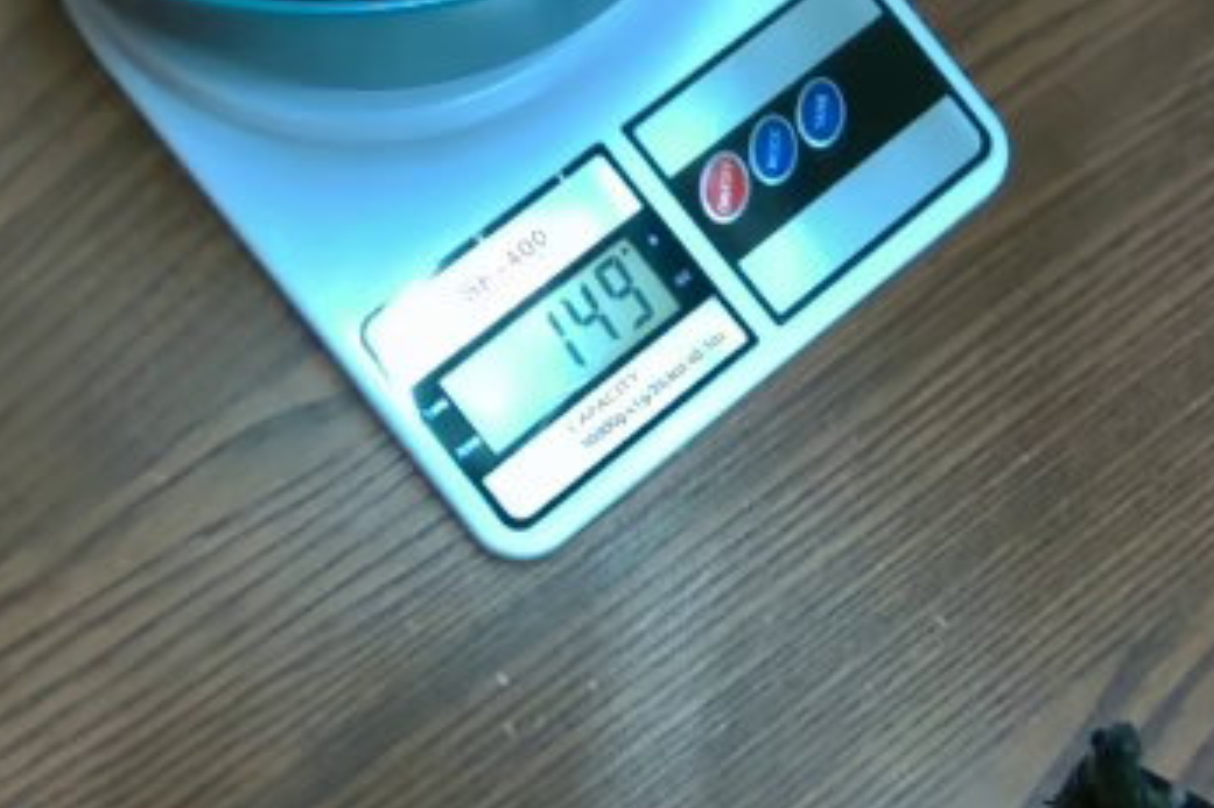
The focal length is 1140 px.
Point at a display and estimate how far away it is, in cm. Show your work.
Position in the image: (568, 337)
Edges: (466, 415), (652, 272)
Span in pixels = √((652 - 466)² + (415 - 272)²) = 235 px
True span ≈ 5.1 cm
Depth = focal length · true span / span in pixels = 1140 · 5.1 / 235 = 24.7 cm
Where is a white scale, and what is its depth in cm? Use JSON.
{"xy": [568, 236], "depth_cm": 24.7}
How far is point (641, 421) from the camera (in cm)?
24.3
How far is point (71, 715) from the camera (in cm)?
24.3
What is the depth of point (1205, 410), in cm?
26.3
